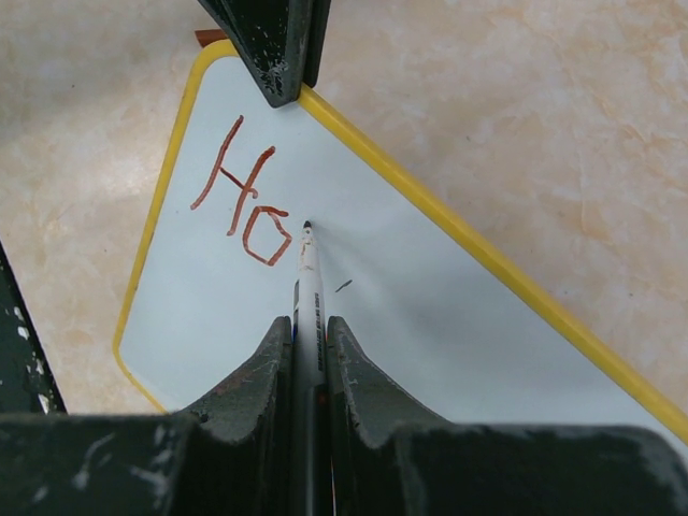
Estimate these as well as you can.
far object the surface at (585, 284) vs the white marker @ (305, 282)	the surface at (585, 284)
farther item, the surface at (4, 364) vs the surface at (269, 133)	the surface at (4, 364)
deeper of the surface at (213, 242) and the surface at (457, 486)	the surface at (213, 242)
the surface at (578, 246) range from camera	39.5 cm
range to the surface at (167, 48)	40.4 cm
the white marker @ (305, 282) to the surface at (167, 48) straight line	34.7 cm
